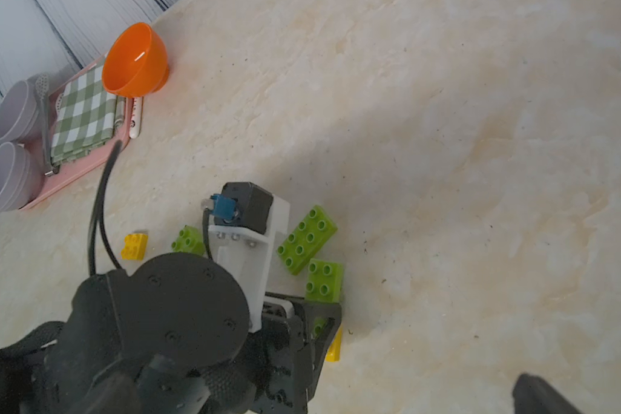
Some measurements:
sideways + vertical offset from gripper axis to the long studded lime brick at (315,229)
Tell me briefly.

Move 0.013 m to the left and 0.148 m down.

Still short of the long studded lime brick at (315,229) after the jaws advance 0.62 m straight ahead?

No.

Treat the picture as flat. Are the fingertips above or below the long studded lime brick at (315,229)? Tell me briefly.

The fingertips appear below the long studded lime brick at (315,229) in the picture.

